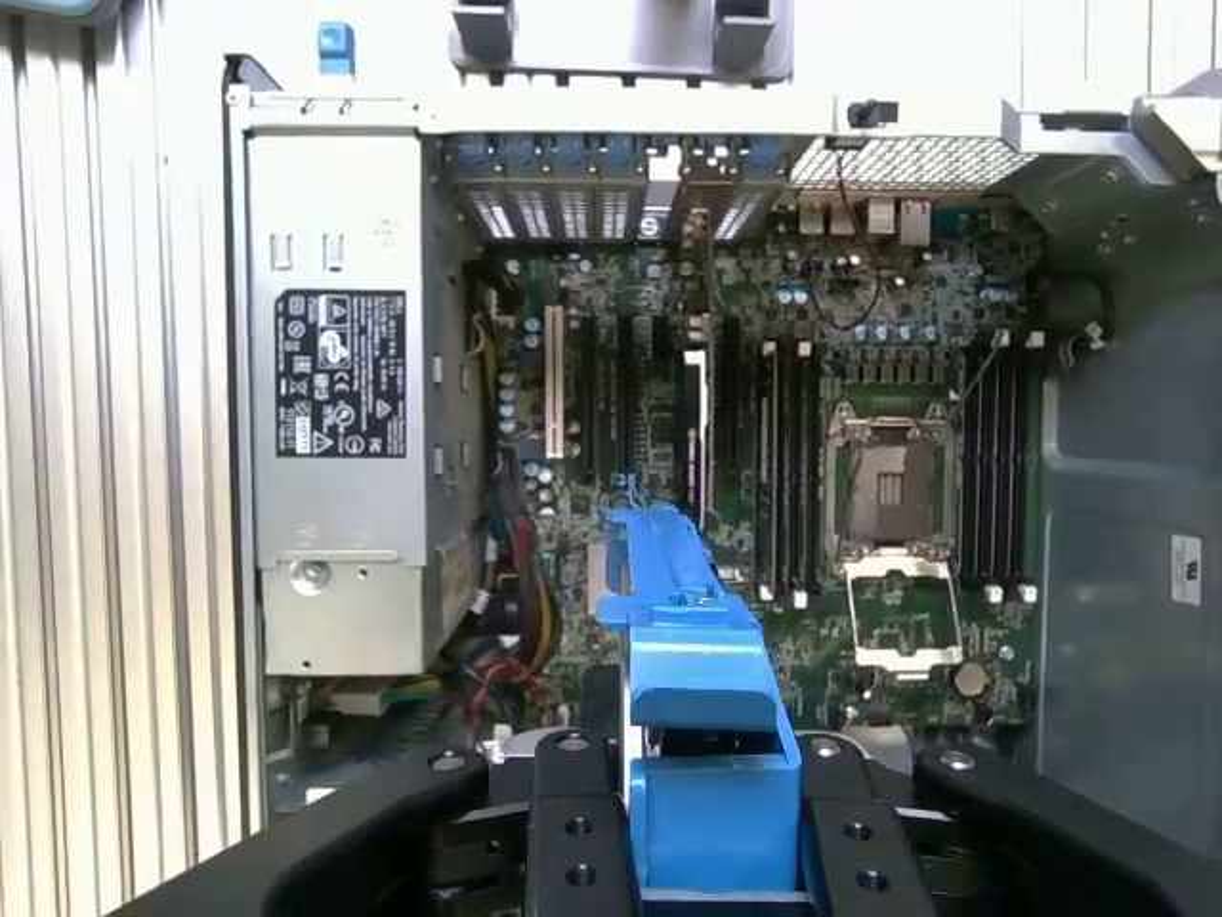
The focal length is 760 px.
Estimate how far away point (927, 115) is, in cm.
28.8
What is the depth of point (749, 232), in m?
0.41
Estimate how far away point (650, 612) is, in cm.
13.3
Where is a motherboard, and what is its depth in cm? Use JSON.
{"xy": [825, 392], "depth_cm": 44.4}
